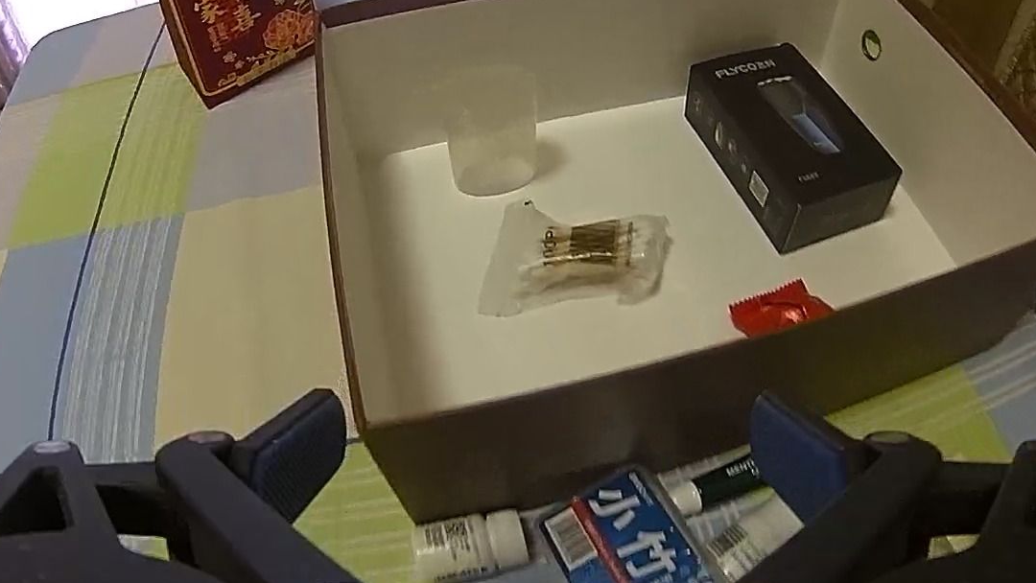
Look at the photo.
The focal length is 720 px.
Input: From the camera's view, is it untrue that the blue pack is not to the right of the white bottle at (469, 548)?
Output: Yes
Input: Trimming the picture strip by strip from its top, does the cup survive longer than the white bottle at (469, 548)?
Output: No
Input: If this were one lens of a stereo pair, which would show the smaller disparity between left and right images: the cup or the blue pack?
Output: The cup
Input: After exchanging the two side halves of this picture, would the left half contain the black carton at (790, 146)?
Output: Yes
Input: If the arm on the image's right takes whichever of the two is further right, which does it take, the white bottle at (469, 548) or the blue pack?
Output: The blue pack
